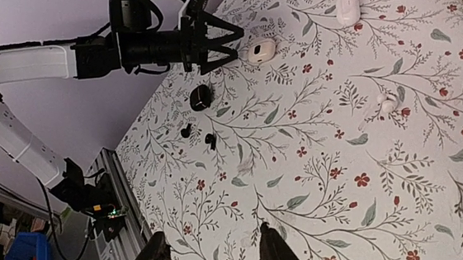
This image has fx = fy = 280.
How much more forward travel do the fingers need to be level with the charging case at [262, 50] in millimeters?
About 404 mm
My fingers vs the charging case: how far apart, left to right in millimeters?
Right: 89 mm
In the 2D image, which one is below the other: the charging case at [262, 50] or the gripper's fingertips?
The gripper's fingertips
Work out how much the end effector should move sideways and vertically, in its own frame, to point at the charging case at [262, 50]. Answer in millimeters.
Right: 89 mm, then down: 41 mm
